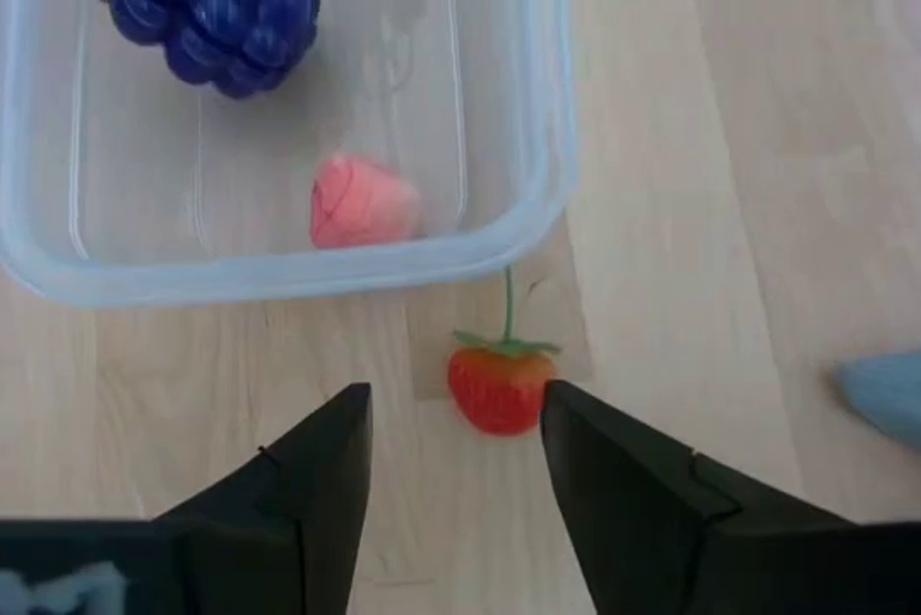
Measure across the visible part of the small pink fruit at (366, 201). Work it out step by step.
Real span ≈ 2.6 cm
Opposite edges: (312, 201), (418, 201)
Span in the image = 418 - 312 = 106 px
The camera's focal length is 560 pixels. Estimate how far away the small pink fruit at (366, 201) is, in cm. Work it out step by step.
Depth = focal length · real span / span in the image = 560 · 2.6 / 106 = 13.7 cm
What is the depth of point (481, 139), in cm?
15.7
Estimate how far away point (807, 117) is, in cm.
14.9
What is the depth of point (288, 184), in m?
0.16
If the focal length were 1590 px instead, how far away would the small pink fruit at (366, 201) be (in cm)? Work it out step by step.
Depth = focal length · real span / span in the image = 1590 · 2.6 / 106 = 39.0 cm
